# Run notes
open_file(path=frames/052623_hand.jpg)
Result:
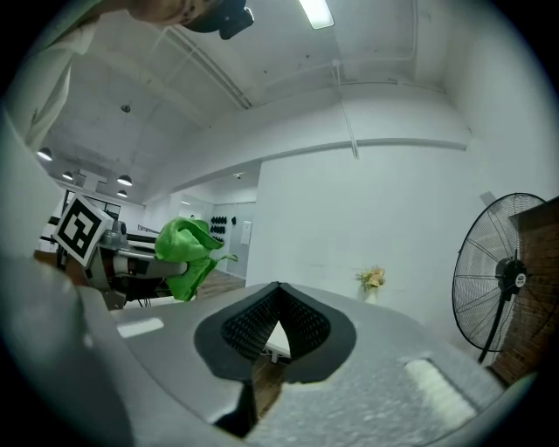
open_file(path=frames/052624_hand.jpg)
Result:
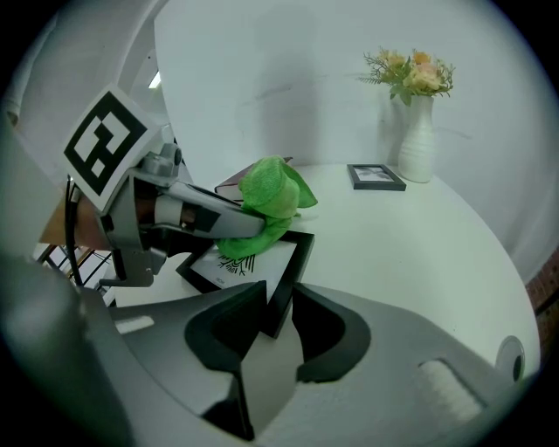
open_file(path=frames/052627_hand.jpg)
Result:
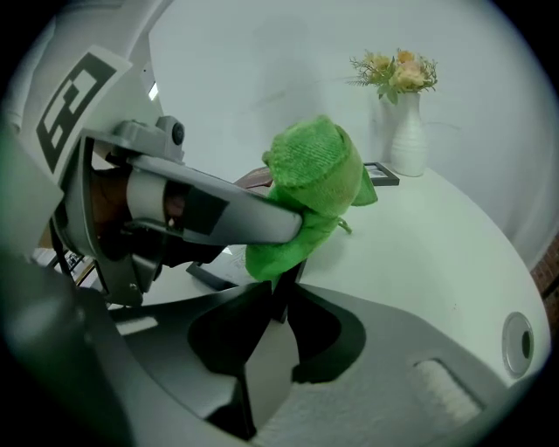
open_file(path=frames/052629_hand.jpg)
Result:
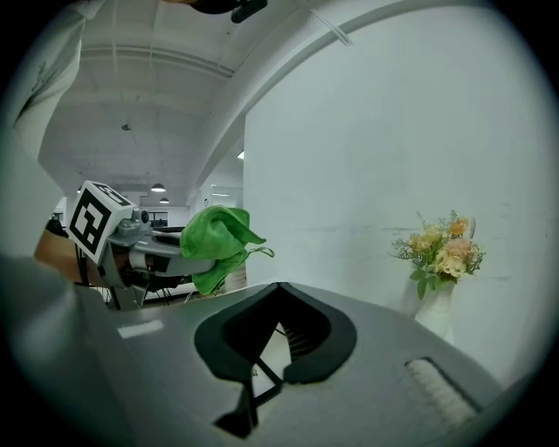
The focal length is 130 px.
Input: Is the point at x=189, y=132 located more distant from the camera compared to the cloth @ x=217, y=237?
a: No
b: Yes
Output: b
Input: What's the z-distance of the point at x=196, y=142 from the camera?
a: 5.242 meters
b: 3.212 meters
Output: b
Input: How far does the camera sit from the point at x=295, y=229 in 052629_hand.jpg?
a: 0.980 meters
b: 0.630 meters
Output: b
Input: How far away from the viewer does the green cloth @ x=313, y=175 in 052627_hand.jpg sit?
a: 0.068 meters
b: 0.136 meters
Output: a
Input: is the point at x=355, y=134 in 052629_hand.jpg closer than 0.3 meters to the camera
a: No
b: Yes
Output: a
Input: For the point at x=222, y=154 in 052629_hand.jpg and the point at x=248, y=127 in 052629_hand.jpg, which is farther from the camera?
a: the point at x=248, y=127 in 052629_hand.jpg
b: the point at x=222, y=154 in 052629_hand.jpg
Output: b
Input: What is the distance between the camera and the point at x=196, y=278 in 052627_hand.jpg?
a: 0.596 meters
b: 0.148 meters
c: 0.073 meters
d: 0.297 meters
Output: b
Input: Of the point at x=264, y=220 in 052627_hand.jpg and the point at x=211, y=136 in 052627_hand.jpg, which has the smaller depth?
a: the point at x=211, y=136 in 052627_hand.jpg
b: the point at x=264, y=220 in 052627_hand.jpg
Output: b
